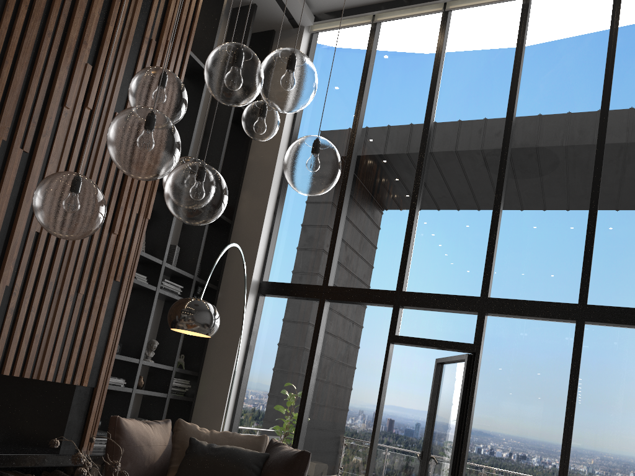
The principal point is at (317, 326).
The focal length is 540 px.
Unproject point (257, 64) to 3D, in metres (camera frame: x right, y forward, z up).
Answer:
(-0.19, 1.67, 0.80)

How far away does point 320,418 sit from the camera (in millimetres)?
5792

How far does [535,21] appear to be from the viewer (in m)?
5.71

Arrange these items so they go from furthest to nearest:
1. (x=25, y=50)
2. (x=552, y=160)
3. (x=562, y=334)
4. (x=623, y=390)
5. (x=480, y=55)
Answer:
(x=480, y=55) > (x=552, y=160) > (x=562, y=334) > (x=623, y=390) > (x=25, y=50)

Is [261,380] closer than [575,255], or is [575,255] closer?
[575,255]

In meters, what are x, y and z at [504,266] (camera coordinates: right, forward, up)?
(1.83, 5.31, 0.58)

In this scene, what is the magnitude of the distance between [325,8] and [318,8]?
0.09 m

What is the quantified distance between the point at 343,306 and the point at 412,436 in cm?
1790

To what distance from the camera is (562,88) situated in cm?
544

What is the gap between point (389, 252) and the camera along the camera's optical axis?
5.86 m

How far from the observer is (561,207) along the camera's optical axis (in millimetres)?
5195

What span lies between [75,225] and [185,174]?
0.42 m

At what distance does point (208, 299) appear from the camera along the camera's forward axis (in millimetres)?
6387

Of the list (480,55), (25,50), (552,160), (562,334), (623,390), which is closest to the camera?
(25,50)

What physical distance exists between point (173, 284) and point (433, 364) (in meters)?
18.6

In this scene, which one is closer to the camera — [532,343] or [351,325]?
[532,343]

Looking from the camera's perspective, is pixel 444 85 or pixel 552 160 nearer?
pixel 552 160

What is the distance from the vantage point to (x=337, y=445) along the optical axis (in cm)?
565

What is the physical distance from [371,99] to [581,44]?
2.22 metres

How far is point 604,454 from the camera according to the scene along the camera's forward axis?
461cm

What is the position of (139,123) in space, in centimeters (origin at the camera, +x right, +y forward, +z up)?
(-56, 171, 64)

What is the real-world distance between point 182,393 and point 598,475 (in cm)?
422

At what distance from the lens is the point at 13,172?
153 inches
